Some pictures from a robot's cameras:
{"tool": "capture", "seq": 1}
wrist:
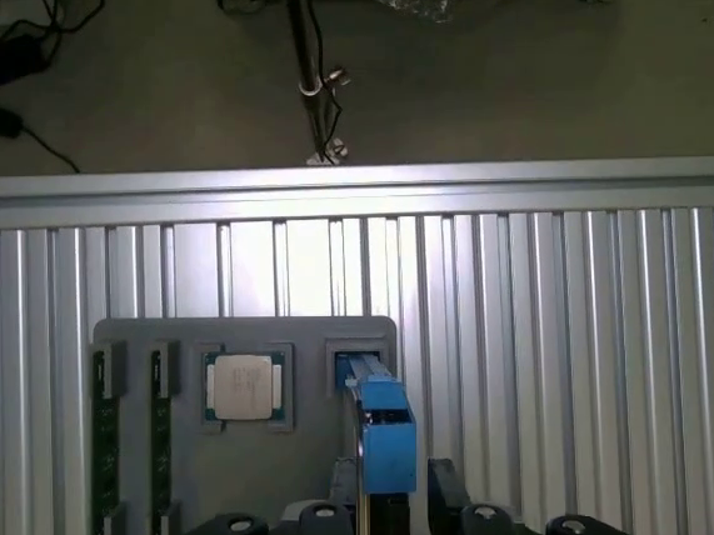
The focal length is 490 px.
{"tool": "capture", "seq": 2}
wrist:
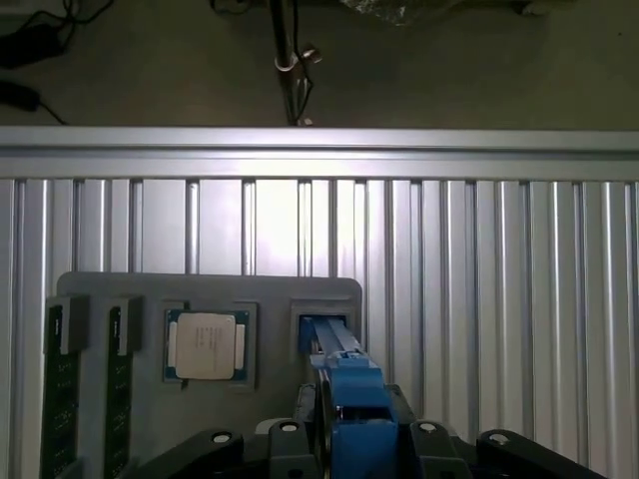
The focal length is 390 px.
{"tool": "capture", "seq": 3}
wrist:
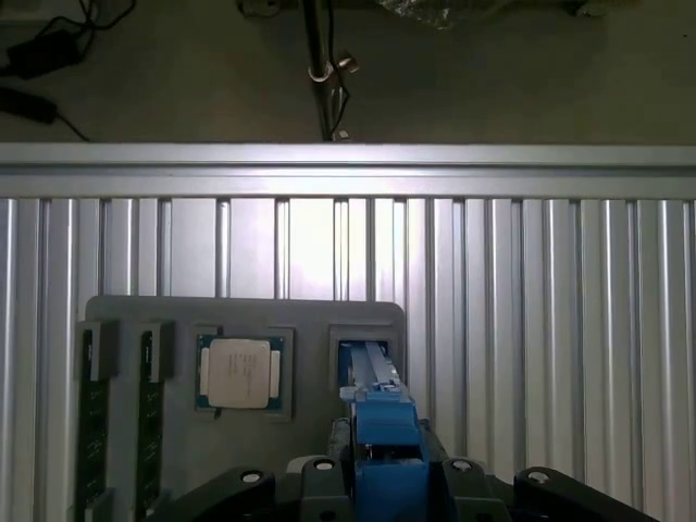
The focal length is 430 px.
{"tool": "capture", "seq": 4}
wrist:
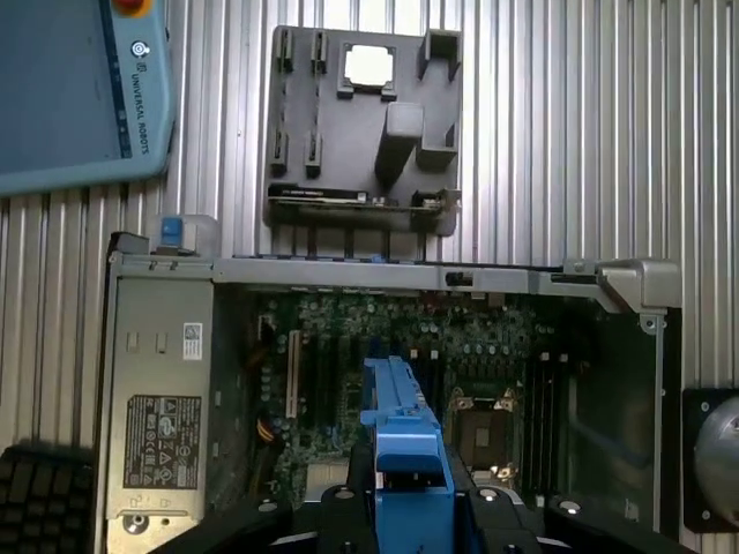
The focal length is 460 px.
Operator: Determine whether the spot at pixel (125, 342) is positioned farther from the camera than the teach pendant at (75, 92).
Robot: No.
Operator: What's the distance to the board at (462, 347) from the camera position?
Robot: Somewhere near 47.3 cm.
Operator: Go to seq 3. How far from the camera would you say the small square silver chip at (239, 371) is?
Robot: The camera is 25.9 cm from the small square silver chip at (239, 371).
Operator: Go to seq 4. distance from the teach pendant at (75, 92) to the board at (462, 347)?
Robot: 46.9 cm or so.
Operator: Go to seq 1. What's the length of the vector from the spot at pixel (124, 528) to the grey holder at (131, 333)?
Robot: Just about 12.7 cm.
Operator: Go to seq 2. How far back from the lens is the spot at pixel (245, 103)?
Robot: Looks like 110.7 cm.
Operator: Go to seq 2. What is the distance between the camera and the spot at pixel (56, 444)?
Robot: Somewhere near 24.0 cm.
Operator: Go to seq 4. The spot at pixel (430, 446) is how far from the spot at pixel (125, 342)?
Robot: About 27.4 cm.
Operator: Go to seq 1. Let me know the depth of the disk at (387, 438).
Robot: Around 18.0 cm.
